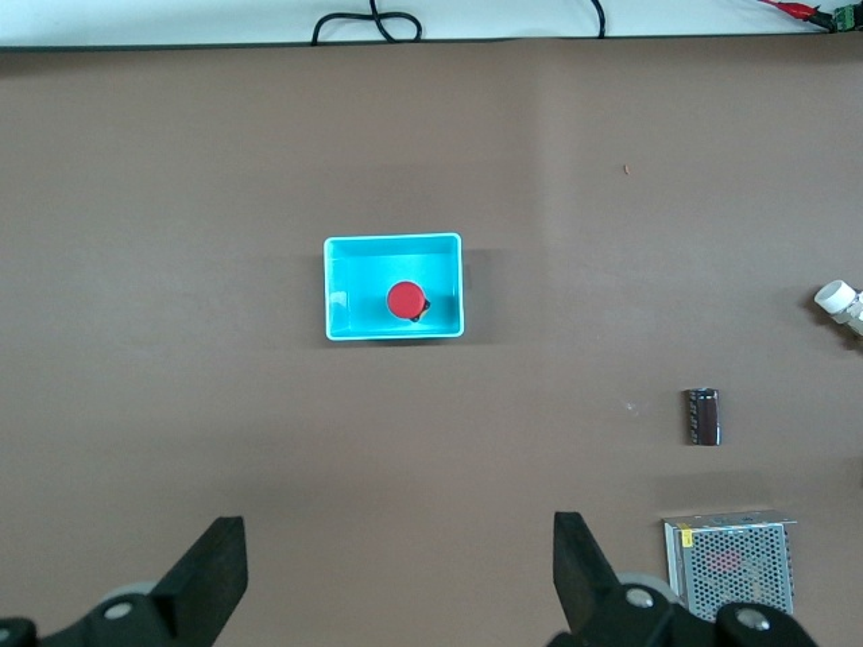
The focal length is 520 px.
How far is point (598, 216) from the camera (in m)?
0.606
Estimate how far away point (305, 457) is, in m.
0.613
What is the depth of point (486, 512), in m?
0.602
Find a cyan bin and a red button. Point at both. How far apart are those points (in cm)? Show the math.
Cyan bin: pixel (355, 290), depth ≈ 61.6 cm
Red button: pixel (405, 299), depth ≈ 53.6 cm
Gap across the image ≈ 6.5 cm
Depth gap = 61.6 − 53.6 = 8.0 cm
Straight-line distance = √(gap across the image² + depth gap²) = √(6.5² + 8.0²) = 10.3 cm
